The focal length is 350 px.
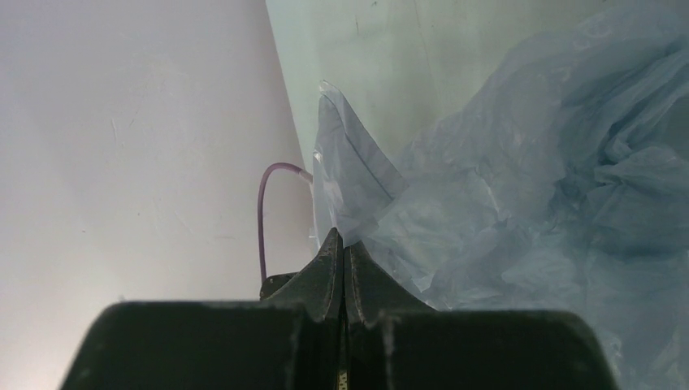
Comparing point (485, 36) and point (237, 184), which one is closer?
point (485, 36)

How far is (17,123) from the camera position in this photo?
0.590 meters

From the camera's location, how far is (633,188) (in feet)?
0.721

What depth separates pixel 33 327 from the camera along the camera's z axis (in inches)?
26.41

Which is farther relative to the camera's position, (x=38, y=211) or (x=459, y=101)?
(x=38, y=211)

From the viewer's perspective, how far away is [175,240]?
0.757 m

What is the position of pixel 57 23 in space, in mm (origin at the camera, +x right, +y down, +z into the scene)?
(-490, -289, 585)

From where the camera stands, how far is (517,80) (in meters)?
0.247

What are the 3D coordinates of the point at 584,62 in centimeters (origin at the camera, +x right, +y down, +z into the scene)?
(14.8, -8.3, 21.6)

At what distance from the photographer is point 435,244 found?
1.085 ft

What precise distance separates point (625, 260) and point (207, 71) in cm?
73.3

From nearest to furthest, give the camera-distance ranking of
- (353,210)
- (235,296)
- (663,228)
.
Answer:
1. (353,210)
2. (663,228)
3. (235,296)

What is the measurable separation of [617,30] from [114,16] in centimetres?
74.3

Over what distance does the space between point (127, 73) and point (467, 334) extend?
784 millimetres

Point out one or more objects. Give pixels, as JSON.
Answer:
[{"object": "film", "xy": [520, 179]}]

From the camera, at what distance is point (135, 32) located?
2.094 feet

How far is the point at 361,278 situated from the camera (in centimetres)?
9.1

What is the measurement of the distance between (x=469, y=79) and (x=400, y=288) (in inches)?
11.00
